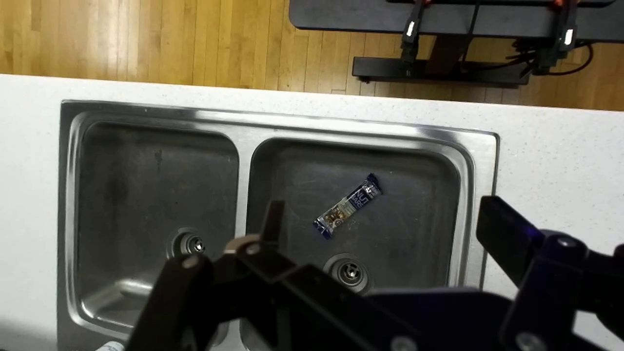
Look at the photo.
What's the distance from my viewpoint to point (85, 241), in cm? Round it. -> 78
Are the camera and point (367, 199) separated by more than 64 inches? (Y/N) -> N
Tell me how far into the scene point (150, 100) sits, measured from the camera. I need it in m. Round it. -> 0.68
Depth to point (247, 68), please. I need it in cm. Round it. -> 155
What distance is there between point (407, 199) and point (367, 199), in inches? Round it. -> 3
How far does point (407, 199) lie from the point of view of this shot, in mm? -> 702
